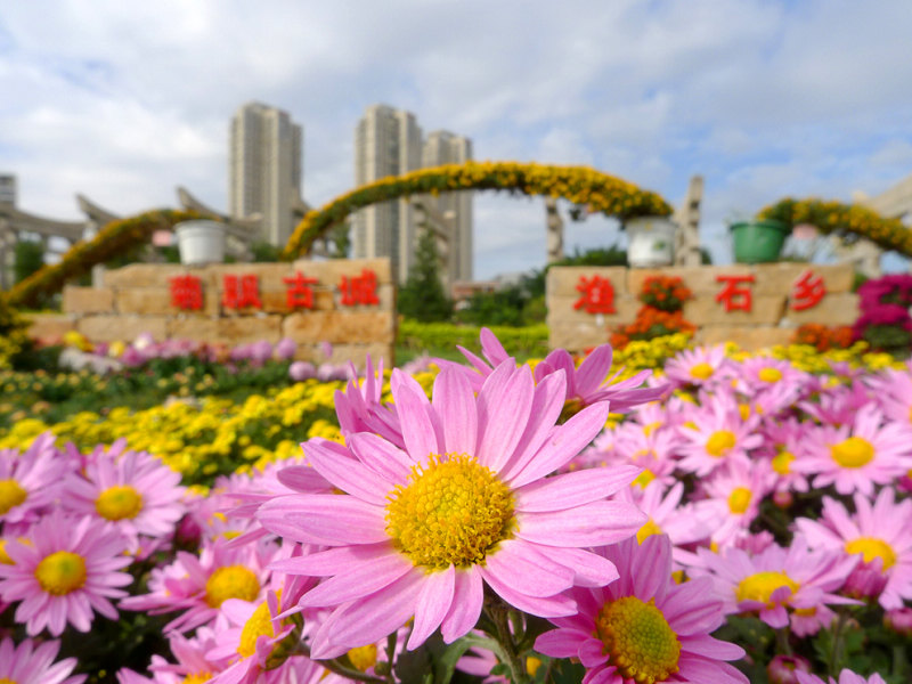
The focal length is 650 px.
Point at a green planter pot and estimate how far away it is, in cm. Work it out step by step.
Position in the image: (758, 241)
Edge pixels: (734, 246), (790, 231)
Size in the image = √((790 - 734)² + (246 - 231)²) = 58 px
Real size ≈ 38.6 cm
Depth = focal length · real size / size in the image = 650 · 38.6 / 58 = 432.6 cm
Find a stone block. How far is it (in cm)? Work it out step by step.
Position in the image: (227, 330)
Edge pixels: (168, 330), (281, 328)
Size in the image = √((281 - 168)² + (330 - 328)²) = 113 px
Real size ≈ 77.3 cm
Depth = focal length · real size / size in the image = 650 · 77.3 / 113 = 444.6 cm
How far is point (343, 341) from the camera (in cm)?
427.5
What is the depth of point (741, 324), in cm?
429.0
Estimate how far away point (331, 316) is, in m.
4.290
